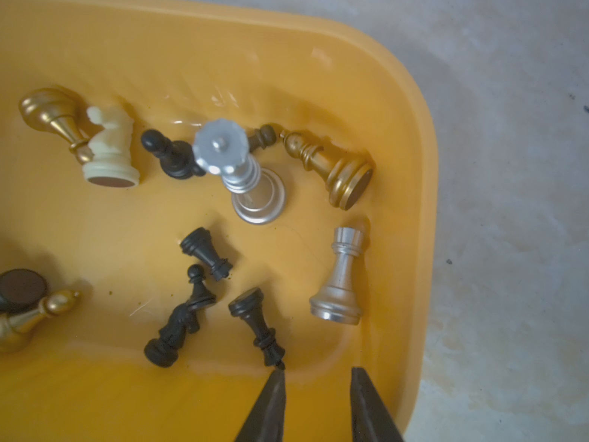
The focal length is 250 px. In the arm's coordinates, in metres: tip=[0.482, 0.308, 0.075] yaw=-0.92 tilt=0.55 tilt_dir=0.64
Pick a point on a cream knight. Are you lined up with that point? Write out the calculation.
Cream knight: at (111, 147)
Spot straight below the gripper: (320, 326)
Error right in the picture ≈ -0.116 m
Error up in the picture ≈ 0.094 m
Picture right, in the arm's axes = (cos(yaw), sin(yaw)) = (cos(-0.92), sin(-0.92)) = (0.606, -0.796)
Picture up, in the arm's axes = (-sin(yaw), cos(yaw)) = (0.796, 0.606)
Move = error right * picture right + error up * picture up = -0.116 * (0.606, -0.796) + 0.094 * (0.796, 0.606) = (0.005, 0.149) m
Target = tip + move = (0.482, 0.308) + (0.005, 0.149) = (0.487, 0.457) m
Distance to move = sqrt(0.005^2 + 0.149^2) = 0.149 m
Lined up (within 0.02 m)? 0.149 >= 0.02, so no
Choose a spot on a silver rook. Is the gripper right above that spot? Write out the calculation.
Silver rook: at (339, 280)
Spot straight below the gripper: (320, 326)
Error right in the picture ≈ 0.009 m
Error up in the picture ≈ 0.027 m
Picture right, in the arm's axes = (cos(yaw), sin(yaw)) = (cos(-0.92), sin(-0.92)) = (0.606, -0.796)
Picture up, in the arm's axes = (-sin(yaw), cos(yaw)) = (0.796, 0.606)
Move = error right * picture right + error up * picture up = 0.009 * (0.606, -0.796) + 0.027 * (0.796, 0.606) = (0.027, 0.009) m
Target = tip + move = (0.482, 0.308) + (0.027, 0.009) = (0.509, 0.317) m
Distance to move = sqrt(0.027^2 + 0.009^2) = 0.028 m
Lined up (within 0.02 m)? 0.028 >= 0.02, so no
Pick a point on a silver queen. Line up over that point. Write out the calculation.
Silver queen: at (235, 163)
Spot straight below the gripper: (320, 326)
Error right in the picture ≈ -0.030 m
Error up in the picture ≈ 0.071 m
Picture right, in the arm's axes = (cos(yaw), sin(yaw)) = (cos(-0.92), sin(-0.92)) = (0.606, -0.796)
Picture up, in the arm's axes = (-sin(yaw), cos(yaw)) = (0.796, 0.606)
Move = error right * picture right + error up * picture up = -0.030 * (0.606, -0.796) + 0.071 * (0.796, 0.606) = (0.038, 0.067) m
Target = tip + move = (0.482, 0.308) + (0.038, 0.067) = (0.520, 0.375) m
Distance to move = sqrt(0.038^2 + 0.067^2) = 0.077 m
Lined up before the move (within 0.02 m)? 0.077 >= 0.02, so no
